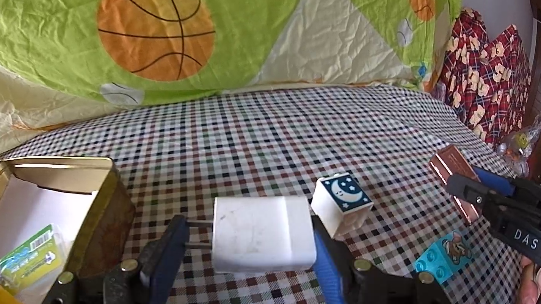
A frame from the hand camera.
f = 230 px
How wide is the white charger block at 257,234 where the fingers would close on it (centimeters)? 4.6
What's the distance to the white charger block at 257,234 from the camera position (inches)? 3.9
